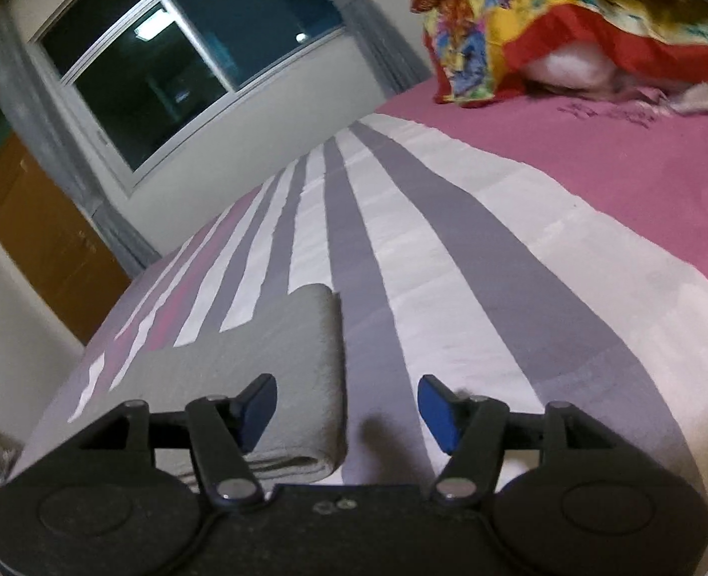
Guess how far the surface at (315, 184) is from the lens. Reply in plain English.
About 72.7 centimeters from the camera.
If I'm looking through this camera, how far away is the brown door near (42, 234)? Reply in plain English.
Looks like 197.8 centimeters.
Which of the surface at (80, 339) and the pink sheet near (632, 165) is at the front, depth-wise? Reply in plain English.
It's the pink sheet near (632, 165).
